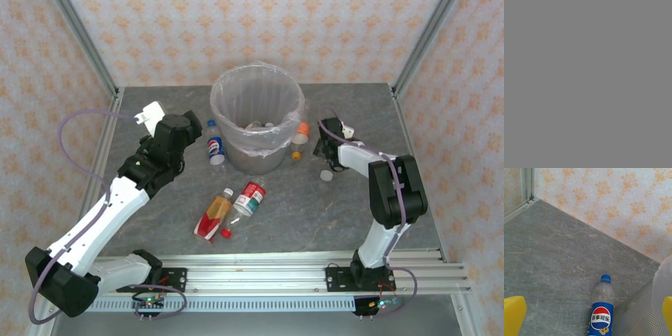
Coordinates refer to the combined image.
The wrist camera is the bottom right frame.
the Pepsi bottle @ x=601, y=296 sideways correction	right by 2.1 cm
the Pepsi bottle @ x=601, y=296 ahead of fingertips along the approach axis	20.6 cm
